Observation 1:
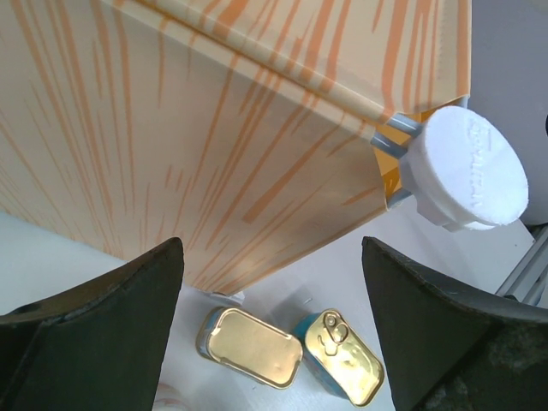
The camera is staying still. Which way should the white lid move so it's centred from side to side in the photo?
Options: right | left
left
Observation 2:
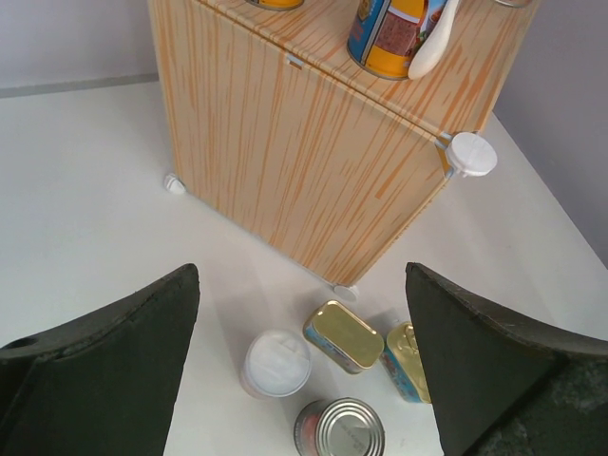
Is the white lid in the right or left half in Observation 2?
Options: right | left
right
